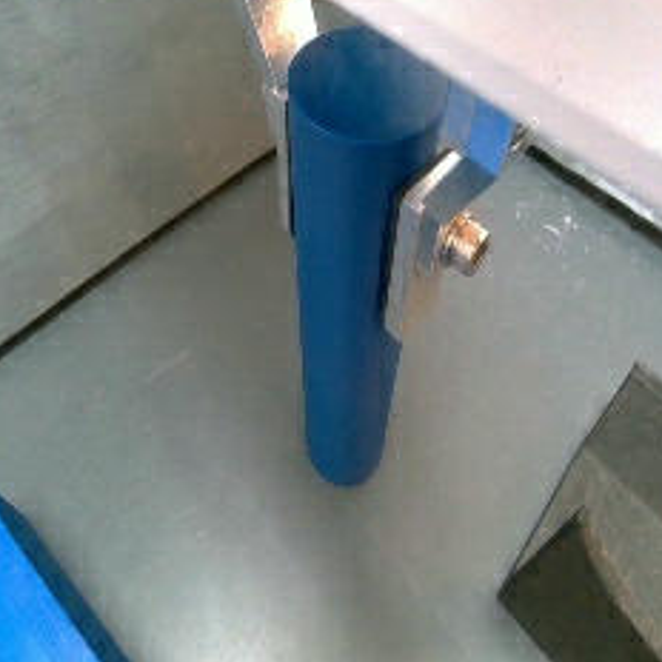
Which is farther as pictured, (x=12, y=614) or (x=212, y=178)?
(x=212, y=178)

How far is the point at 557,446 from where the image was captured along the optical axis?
233 mm

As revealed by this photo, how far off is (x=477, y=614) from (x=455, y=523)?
0.031 metres

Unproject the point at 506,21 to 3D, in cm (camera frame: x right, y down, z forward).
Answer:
(2.6, -3.5, 6.7)

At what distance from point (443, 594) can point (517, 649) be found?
0.034m

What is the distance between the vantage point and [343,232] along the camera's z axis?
133mm

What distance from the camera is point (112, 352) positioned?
25.2cm

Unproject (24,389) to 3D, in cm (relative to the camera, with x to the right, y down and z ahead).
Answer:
(-16.7, 2.4, 23.9)

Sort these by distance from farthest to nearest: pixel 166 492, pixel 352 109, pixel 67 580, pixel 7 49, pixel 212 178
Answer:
1. pixel 212 178
2. pixel 7 49
3. pixel 166 492
4. pixel 67 580
5. pixel 352 109

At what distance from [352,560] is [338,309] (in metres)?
0.099

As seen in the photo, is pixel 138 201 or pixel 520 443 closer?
pixel 520 443

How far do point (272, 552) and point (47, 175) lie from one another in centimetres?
20.3

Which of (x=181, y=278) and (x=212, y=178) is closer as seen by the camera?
(x=181, y=278)

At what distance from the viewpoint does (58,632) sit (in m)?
0.141

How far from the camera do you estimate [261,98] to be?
1.058ft

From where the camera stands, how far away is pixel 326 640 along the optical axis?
0.615 feet

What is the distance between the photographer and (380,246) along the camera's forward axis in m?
0.138

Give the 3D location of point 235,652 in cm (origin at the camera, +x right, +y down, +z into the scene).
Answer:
(-4.0, 10.2, 18.4)

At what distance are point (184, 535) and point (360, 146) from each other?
16.0cm

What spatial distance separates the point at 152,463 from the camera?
0.222 metres

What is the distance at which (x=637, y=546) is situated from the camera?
0.667 feet

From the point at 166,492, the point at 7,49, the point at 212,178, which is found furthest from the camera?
the point at 212,178

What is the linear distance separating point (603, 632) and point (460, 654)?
58mm
